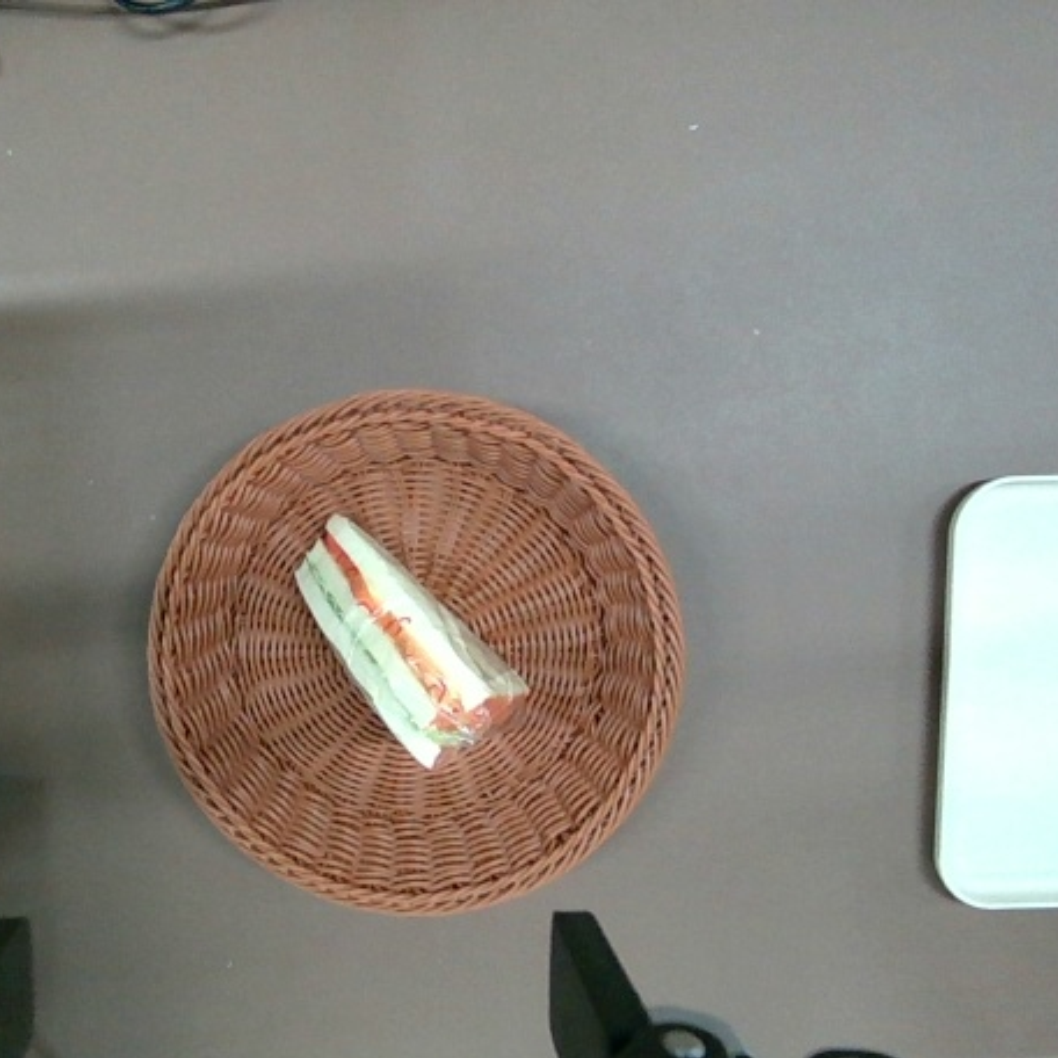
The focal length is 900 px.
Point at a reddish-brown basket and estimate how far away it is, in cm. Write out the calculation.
Location: (495, 509)
Endpoints: (227, 465), (602, 839)
Size in pixels = √((602 − 227)² + (839 − 465)²) = 530 px
True size ≈ 29.1 cm
Distance from the camera = focal length × true size / size in pixels = 900 × 29.1 / 530 = 49.4 cm
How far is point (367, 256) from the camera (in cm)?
52.0
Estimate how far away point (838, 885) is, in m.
0.561
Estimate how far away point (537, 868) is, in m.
0.505
